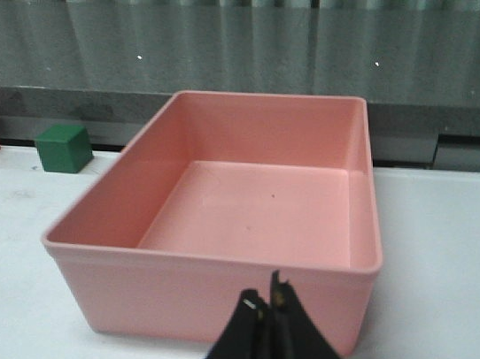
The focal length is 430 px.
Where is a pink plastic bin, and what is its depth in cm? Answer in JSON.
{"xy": [236, 187], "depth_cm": 54.7}
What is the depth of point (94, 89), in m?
0.594
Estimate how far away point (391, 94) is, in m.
0.568
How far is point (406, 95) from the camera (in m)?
0.562
